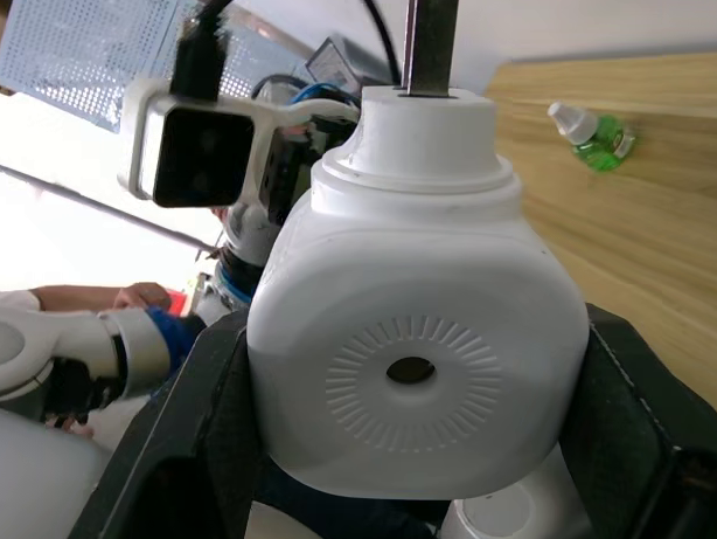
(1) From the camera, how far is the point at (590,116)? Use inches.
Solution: Roughly 15.4 in
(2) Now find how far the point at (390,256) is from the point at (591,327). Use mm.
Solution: Roughly 37 mm
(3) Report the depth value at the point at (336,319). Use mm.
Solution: Roughly 71 mm
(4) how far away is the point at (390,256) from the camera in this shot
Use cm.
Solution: Roughly 6.8 cm
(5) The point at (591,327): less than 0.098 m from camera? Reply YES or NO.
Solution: YES
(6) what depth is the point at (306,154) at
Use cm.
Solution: Roughly 22.4 cm
